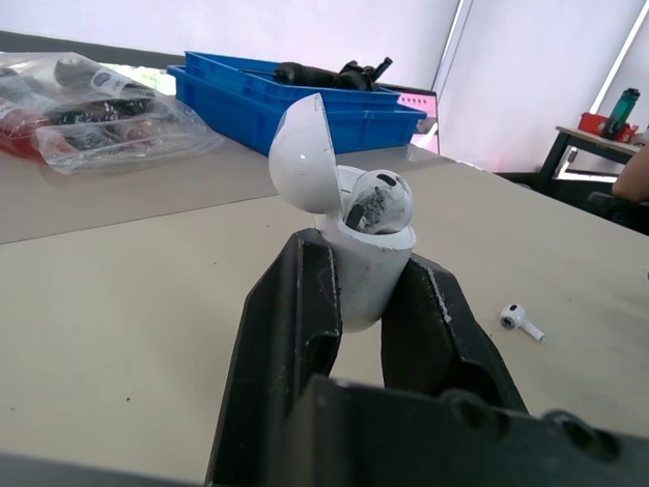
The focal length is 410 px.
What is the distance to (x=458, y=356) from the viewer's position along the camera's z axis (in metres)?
0.064

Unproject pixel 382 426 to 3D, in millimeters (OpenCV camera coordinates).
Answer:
(6, 20, 45)

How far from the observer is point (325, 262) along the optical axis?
0.243 feet

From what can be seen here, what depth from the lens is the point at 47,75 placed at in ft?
1.326

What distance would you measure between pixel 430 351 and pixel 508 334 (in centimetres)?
23.0

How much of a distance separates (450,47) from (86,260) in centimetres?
145.4

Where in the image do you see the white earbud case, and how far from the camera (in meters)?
(368, 279), 0.079 meters

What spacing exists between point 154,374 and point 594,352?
0.274 m

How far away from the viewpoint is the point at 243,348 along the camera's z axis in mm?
65

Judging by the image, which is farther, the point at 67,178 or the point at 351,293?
the point at 67,178

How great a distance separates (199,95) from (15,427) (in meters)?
0.461

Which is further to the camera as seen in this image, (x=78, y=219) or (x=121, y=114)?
(x=121, y=114)

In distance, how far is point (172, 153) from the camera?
400 millimetres

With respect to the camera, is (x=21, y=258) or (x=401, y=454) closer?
(x=401, y=454)

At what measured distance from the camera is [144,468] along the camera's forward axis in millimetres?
142

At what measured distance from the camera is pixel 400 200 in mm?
77

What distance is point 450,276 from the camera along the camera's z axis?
0.262 feet

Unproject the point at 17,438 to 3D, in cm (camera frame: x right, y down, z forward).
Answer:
(-11.3, 7.2, 14.7)
